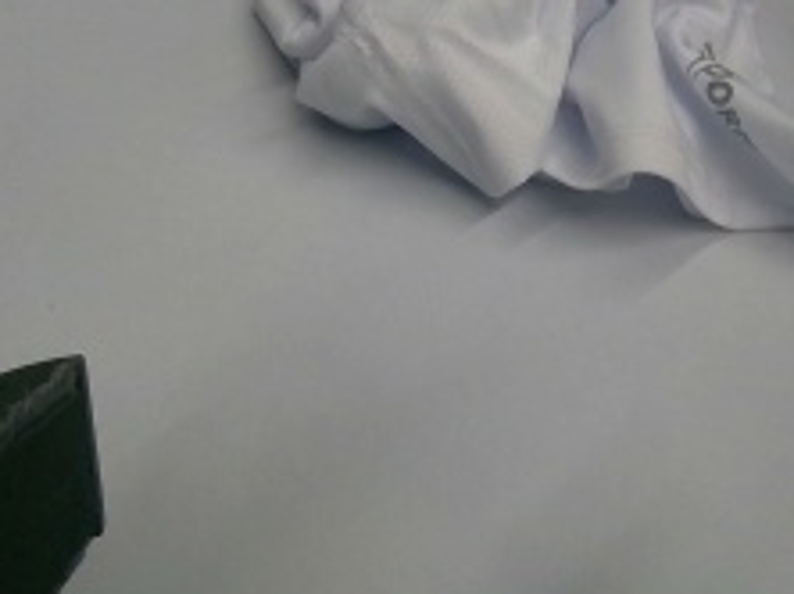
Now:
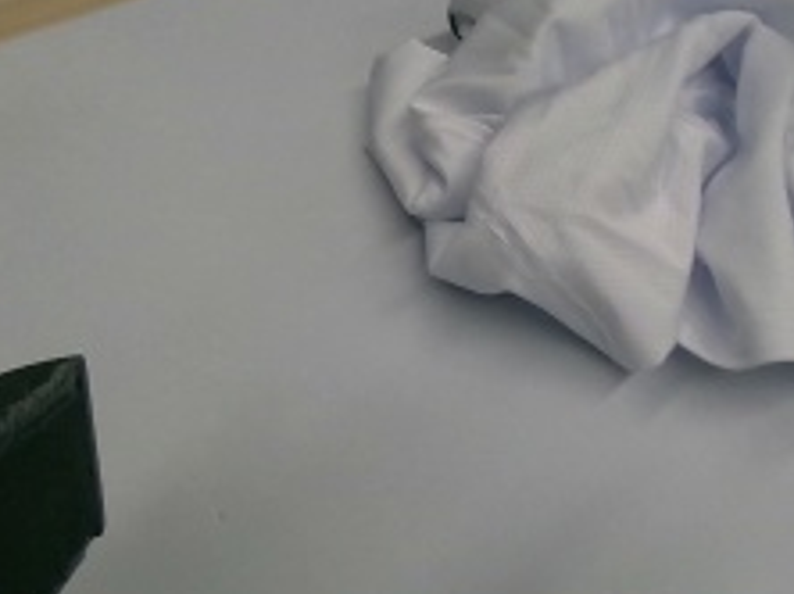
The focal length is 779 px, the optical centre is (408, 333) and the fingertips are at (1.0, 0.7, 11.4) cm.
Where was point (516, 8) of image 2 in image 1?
out of view
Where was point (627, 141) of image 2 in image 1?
out of view
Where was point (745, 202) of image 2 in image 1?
[612, 37]
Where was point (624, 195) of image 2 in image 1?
[493, 21]
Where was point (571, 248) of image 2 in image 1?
[433, 59]
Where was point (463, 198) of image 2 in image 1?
[332, 24]
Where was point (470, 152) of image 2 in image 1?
out of view
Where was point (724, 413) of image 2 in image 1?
[589, 244]
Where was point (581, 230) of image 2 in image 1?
[443, 43]
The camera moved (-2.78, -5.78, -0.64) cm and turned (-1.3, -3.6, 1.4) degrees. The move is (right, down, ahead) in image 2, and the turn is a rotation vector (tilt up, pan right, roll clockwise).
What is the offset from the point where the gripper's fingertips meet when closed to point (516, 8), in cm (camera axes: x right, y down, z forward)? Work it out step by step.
In image 1: out of view, so can't triangulate
Depth by eye ≈ 28.0 cm
Right of the camera = (x - centre x) · depth / focal length = (516 - 408) · 28.0 / 779 = 3.9 cm
Down from the camera = (y - centre y) · depth / focal length = (8 - 333) · 28.0 / 779 = -11.7 cm
Offset = (right, down, depth) - fingertips = (3.9, -11.7, 28.0) - (1.0, 0.7, 11.4) = (2.9, -12.4, 16.6) cm
Between the fingers? no
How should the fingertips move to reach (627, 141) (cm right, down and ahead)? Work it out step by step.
In image 1: out of view, so can't triangulate
Depth by eye ≈ 23.8 cm
Right of the camera = (x - centre x) · depth / focal length = (627 - 408) · 23.8 / 779 = 6.7 cm
Down from the camera = (y - centre y) · depth / focal length = (141 - 333) · 23.8 / 779 = -5.9 cm
Offset = (right, down, depth) - fingertips = (6.7, -5.9, 23.8) - (1.0, 0.7, 11.4) = (5.7, -6.6, 12.4) cm
Between the fingers? no
